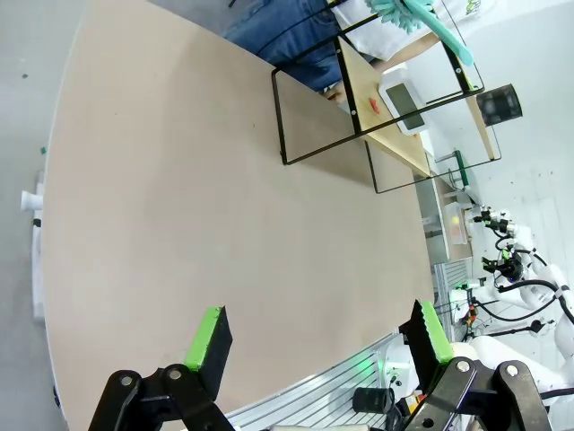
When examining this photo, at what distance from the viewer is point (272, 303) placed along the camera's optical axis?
482mm

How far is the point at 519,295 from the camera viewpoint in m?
1.016

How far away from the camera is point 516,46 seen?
1794mm

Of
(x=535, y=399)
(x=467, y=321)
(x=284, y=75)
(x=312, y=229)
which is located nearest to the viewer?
(x=535, y=399)

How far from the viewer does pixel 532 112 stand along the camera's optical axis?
2888 mm

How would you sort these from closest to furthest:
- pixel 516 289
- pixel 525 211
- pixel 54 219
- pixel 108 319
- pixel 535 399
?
pixel 535 399
pixel 54 219
pixel 108 319
pixel 516 289
pixel 525 211

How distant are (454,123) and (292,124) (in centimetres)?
280.1

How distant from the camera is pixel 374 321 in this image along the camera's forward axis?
0.722m

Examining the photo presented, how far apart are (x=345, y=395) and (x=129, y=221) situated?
2.491 ft

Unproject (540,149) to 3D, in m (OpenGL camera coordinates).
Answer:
(2.875, 0.802, -2.856)

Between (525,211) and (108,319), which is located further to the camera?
(525,211)

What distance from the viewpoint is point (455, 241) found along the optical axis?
6.784 ft

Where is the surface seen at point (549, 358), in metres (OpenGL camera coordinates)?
(2.933, -1.556, -2.553)

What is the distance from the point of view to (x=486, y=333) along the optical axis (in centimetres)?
248.2

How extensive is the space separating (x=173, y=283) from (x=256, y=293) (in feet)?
0.447

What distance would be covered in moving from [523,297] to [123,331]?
1.289m

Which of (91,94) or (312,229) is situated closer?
(91,94)

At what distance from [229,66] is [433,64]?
6.662ft

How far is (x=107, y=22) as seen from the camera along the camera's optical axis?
0.343 meters

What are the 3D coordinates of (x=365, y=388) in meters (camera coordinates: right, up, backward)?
(0.229, -0.498, -0.858)

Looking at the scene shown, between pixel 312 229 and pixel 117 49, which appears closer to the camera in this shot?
pixel 117 49

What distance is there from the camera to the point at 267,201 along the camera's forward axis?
527mm

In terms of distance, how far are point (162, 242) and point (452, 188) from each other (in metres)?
2.489
